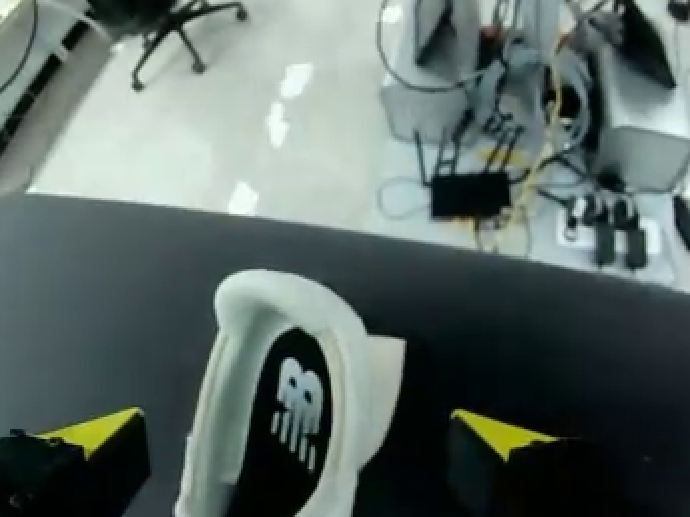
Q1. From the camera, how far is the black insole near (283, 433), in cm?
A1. 22.4 cm.

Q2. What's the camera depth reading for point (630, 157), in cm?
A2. 79.4 cm.

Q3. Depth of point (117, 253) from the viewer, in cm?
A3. 37.1 cm.

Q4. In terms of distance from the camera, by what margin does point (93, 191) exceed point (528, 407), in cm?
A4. 144.0 cm.

